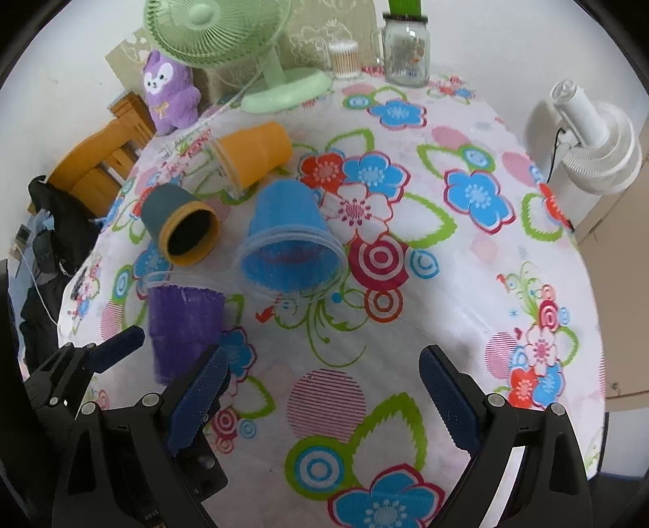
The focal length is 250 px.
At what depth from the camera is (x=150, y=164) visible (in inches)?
14.71

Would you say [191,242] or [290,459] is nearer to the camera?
[290,459]

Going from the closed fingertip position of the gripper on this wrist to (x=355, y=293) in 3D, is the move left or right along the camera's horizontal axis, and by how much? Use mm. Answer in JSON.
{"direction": "right", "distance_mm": 25}

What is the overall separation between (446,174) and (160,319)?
0.29m

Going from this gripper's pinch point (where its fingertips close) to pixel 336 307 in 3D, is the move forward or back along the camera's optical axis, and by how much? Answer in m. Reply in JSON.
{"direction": "forward", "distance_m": 0.065}

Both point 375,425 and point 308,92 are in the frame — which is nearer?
point 375,425

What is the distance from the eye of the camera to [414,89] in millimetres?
313

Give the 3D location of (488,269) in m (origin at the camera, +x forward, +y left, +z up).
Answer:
(0.180, -0.142, 0.007)

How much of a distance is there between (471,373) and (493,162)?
24.2 cm

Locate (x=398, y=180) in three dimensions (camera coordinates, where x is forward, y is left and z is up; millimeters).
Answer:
(234, -77, 99)

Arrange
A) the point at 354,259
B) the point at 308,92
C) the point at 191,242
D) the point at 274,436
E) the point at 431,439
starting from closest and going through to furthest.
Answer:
1. the point at 431,439
2. the point at 274,436
3. the point at 354,259
4. the point at 191,242
5. the point at 308,92

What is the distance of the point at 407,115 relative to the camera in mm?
280

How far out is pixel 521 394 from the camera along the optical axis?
0.13m

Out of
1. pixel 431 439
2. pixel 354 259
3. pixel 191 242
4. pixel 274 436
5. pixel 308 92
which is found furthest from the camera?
pixel 308 92

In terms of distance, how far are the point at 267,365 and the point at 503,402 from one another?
16.5 centimetres

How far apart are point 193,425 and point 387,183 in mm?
248

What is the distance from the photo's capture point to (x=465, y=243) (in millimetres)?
194

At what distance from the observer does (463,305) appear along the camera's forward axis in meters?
0.17

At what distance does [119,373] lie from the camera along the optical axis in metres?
0.20

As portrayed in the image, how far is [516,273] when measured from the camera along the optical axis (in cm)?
17.2

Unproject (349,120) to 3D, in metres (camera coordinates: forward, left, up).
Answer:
(0.294, -0.037, 0.217)

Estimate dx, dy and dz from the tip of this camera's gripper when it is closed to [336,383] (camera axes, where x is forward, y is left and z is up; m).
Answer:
(0.041, -0.009, -0.040)

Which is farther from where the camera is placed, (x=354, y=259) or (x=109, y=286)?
(x=109, y=286)

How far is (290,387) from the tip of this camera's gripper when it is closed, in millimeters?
70

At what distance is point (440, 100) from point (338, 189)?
265mm

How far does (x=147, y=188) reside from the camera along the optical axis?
0.34 meters

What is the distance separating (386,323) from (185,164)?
1.238 ft
